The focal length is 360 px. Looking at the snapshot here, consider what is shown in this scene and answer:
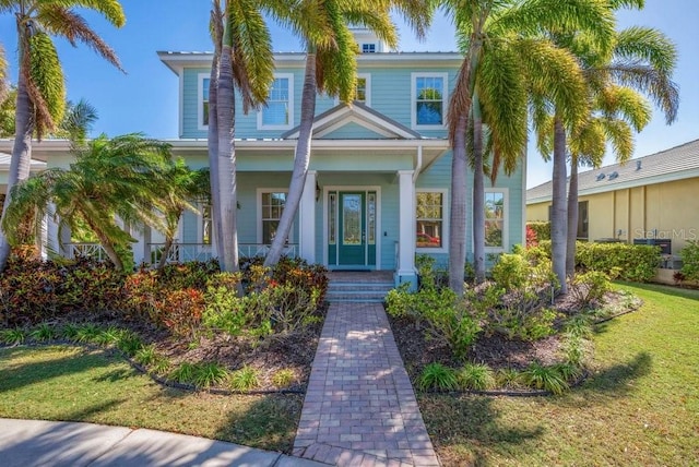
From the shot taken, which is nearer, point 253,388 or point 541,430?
point 541,430

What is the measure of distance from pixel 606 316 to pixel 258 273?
7.31 metres

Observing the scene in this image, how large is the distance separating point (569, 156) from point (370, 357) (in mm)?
9182

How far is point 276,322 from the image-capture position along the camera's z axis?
6.59 m

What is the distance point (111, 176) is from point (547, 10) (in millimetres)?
8966

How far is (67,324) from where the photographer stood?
22.1 feet

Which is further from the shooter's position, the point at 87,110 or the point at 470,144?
the point at 87,110

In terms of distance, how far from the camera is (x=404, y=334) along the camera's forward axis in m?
6.50

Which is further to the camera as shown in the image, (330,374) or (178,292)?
(178,292)

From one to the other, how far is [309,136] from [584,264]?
12516 mm

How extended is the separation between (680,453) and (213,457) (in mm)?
4150

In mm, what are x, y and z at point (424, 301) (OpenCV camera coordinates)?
(1299, 1185, 6227)

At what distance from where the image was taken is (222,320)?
16.7 ft

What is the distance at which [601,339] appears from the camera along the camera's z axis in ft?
20.6

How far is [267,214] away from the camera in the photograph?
12062mm

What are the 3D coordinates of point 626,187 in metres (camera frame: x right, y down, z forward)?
(11.94, -2.00, 15.47)

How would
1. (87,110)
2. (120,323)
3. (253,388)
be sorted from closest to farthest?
(253,388), (120,323), (87,110)

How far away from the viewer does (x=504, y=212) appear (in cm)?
1249

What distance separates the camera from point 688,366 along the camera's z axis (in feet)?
16.9

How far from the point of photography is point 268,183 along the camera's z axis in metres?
12.0

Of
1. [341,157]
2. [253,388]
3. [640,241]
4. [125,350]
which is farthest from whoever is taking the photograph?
[640,241]

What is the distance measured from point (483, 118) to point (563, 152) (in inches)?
83.5

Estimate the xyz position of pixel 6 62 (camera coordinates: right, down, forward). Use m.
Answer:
(-7.94, -3.95, 8.29)
